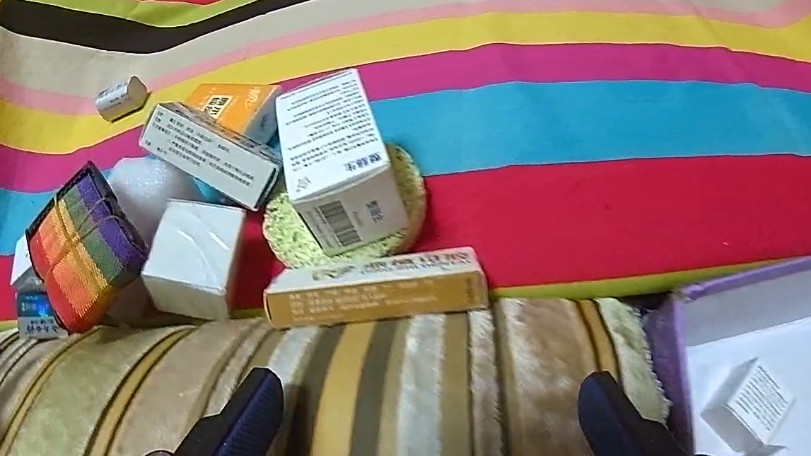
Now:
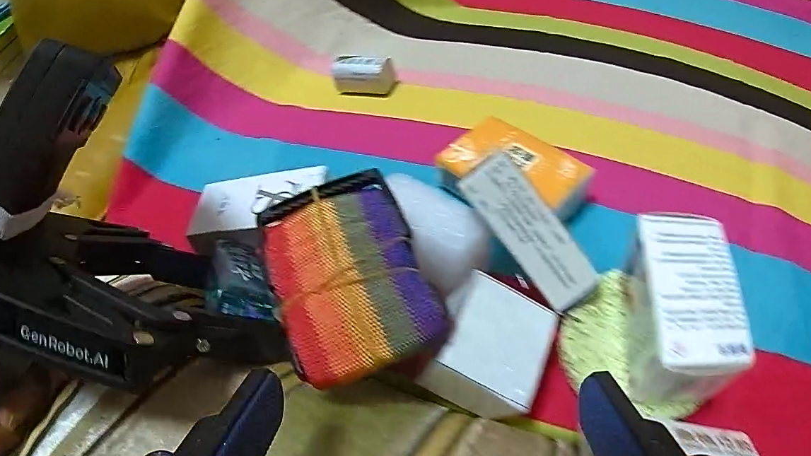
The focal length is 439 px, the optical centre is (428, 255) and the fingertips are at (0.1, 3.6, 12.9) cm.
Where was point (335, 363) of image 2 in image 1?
[77, 307]
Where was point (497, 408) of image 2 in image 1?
[208, 301]
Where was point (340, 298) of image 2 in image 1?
[70, 258]
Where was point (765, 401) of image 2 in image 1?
[499, 212]
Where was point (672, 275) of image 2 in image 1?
[301, 128]
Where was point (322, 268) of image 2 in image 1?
[58, 244]
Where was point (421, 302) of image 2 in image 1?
[115, 236]
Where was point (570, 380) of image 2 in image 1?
[277, 260]
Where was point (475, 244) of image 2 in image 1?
[171, 183]
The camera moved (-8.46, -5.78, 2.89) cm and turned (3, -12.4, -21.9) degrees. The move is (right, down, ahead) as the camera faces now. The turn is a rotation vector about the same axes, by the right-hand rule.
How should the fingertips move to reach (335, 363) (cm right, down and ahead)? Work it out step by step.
In image 1: (77, 307)
Lens distortion: too large to triangulate
Estimated depth ≈ 14.0 cm
Right of the camera ≈ -3.1 cm
Down from the camera ≈ 3.6 cm
From the fingertips = (right, down, depth) - fingertips = (-3.1, 3.6, 14.0) - (0.1, 3.6, 12.9) = (-3.2, 0.0, 1.1) cm
Would the fingertips close on that exact spot? maybe
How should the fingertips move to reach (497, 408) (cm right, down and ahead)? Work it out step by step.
In image 1: (208, 301)
Lens distortion: too large to triangulate
Estimated depth ≈ 16.0 cm
Right of the camera ≈ 2.7 cm
Down from the camera ≈ 5.9 cm
From the fingertips = (right, down, depth) - fingertips = (2.7, 5.9, 16.0) - (0.1, 3.6, 12.9) = (2.6, 2.3, 3.1) cm
Would the fingertips close on that exact spot? no
